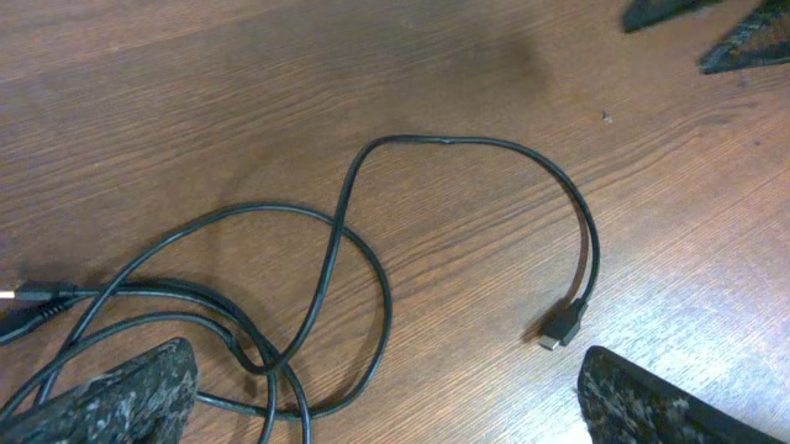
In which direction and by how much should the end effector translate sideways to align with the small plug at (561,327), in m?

For the small plug at (561,327): 0.127 meters right.

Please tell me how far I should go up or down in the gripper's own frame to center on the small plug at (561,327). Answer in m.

Move the gripper 0.134 meters down.

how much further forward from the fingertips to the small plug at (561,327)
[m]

Approx. 0.169 meters.

